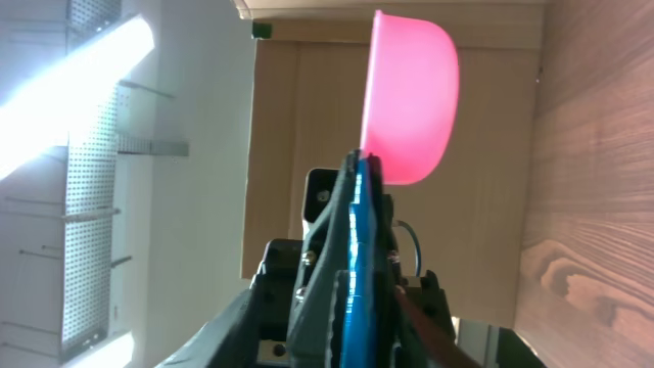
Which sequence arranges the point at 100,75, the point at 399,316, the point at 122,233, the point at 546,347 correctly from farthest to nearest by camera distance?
the point at 122,233 > the point at 100,75 > the point at 546,347 > the point at 399,316

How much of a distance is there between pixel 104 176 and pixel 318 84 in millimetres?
1765

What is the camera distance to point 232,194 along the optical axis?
2319 mm

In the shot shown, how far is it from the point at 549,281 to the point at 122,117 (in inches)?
91.18

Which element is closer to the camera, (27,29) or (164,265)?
(27,29)

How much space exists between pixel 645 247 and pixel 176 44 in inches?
103.41

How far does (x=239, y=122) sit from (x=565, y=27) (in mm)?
1934

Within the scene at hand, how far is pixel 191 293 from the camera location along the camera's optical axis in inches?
95.15

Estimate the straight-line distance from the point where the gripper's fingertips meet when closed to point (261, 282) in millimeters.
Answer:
92

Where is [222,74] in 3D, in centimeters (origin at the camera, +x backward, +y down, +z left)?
(-228.3, -75.4, 70.0)

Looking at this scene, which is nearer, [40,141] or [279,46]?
[279,46]

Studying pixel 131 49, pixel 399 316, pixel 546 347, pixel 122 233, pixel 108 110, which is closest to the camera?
pixel 399 316

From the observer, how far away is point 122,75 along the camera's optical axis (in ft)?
5.86

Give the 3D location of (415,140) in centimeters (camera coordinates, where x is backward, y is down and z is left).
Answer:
(-13.4, -1.7, -3.7)

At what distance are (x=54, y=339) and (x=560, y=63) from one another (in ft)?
8.71

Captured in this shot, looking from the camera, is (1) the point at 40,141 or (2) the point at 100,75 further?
(2) the point at 100,75

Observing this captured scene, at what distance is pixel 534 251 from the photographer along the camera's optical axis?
73.0cm

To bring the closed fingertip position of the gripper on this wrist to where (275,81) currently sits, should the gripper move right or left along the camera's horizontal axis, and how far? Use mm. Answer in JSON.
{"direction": "left", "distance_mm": 133}

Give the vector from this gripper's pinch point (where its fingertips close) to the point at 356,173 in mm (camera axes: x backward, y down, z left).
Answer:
(-25, -38, -12)

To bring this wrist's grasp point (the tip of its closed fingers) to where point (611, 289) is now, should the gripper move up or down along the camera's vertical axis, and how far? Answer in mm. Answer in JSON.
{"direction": "down", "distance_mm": 120}

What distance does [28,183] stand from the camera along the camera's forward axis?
1.87 m

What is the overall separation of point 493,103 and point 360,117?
0.33 metres

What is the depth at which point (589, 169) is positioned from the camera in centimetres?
55.6

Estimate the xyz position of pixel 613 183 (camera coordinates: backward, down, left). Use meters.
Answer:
(-0.493, 0.000, -0.436)

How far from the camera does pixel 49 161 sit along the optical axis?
183.5 centimetres

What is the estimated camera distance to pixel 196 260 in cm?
239.7

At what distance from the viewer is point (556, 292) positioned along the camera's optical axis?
2.049ft
